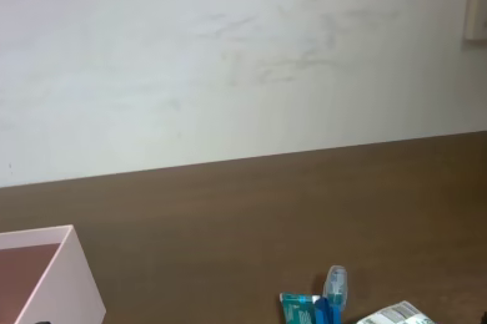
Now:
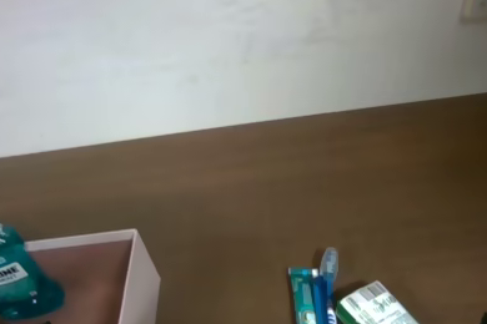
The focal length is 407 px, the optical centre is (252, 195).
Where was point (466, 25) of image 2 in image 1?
[470, 49]
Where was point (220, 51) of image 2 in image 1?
[205, 73]
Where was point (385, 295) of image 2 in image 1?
[418, 318]
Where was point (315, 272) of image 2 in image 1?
[316, 297]
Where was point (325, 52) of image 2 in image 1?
[319, 78]
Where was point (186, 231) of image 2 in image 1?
[150, 259]
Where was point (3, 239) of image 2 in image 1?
out of view
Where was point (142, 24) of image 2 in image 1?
[122, 39]
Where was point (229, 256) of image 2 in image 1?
[201, 285]
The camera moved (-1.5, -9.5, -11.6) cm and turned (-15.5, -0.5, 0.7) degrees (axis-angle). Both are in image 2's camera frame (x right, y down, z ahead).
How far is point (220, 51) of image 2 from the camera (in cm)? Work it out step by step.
In image 1: (205, 73)
Lens distortion: small
Without the rotation = (205, 73) rotated by (15.5, 0.5, -0.7) degrees = (200, -60)
Shift in y = -60 - 51 = -111 px
Pixels from centre = -60 - 195 = -255 px
Depth = (focal length * move down - pixels from centre * move ahead) / shift = (407 * (-9.5) - (-255) * (-11.6)) / (-111) = (-3866.5 - 2958) / (-111) = -6824.5 / (-111) = 61.5 cm
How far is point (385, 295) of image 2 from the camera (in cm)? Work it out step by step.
In image 1: (418, 318)
Lens distortion: small
Without the rotation = (418, 318) rotated by (15.5, 0.5, -0.7) degrees = (416, 203)
Shift in y = 203 - 295 = -92 px
Pixels from centre = 203 - 195 = 8 px
Depth = (focal length * move down - pixels from centre * move ahead) / shift = (407 * (-9.5) - 8 * (-11.6)) / (-92) = (-3866.5 - (-92.8)) / (-92) = -3773.7 / (-92) = 41.0 cm
